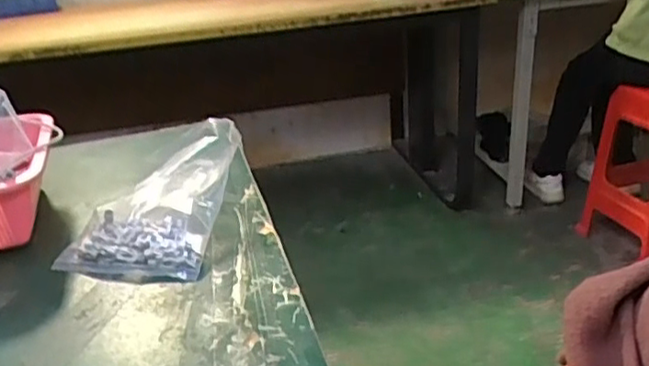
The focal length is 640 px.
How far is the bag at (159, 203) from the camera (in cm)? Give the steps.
Edge pixels: (57, 271), (232, 121)
Physical span ≈ 22.5 cm
Span in pixels = sqrt((232 - 57)^2 + (271 - 121)^2) = 230 px
Distance = focal length * physical span / span in pixels = 640 * 22.5 / 230 = 62.6 cm
